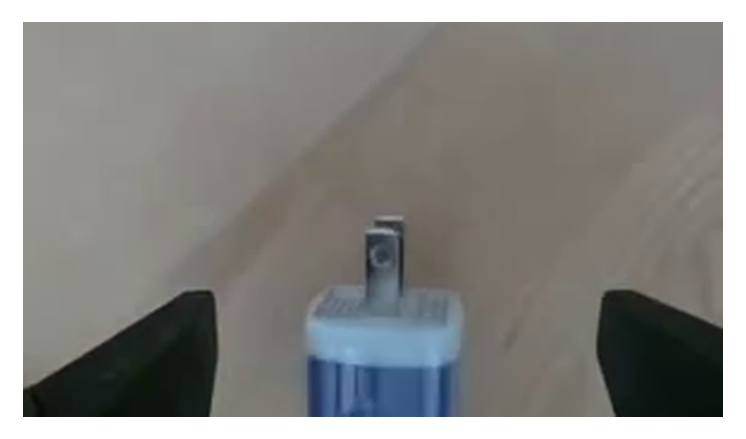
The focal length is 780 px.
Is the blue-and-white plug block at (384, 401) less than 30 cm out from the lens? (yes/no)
Yes
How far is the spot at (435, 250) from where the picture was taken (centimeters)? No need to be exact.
Around 16 cm
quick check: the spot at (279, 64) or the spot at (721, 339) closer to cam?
The spot at (721, 339)
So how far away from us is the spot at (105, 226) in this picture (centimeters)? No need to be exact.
Around 16 cm
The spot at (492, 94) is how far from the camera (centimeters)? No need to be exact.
Around 15 cm
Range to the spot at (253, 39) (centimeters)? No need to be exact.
Around 15 cm
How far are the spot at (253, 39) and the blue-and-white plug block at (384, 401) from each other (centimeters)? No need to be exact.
Around 7 cm
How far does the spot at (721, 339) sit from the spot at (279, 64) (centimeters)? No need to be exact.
Around 10 cm
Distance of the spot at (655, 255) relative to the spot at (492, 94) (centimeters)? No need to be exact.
Around 5 cm
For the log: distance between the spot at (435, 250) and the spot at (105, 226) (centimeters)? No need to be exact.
Around 7 cm
